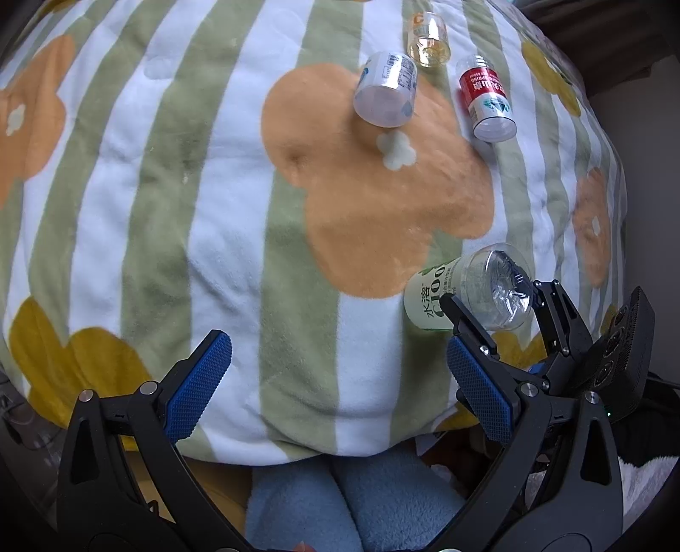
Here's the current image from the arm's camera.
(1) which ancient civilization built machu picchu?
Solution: the inca
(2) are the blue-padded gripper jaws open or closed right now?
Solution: wide open
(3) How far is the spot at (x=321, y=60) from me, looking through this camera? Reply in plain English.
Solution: Looks like 20.6 cm.
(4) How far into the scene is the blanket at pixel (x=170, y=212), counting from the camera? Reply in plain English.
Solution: It's roughly 16.3 cm from the lens.
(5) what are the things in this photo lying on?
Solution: a striped, flowery blanket
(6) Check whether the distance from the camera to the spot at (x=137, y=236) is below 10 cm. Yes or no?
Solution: no
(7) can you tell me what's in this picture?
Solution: a black gripper with blue pads reaches over a green and white striped blanket with big orange and yellow flowers, where a few small bottles and containers are lying around.
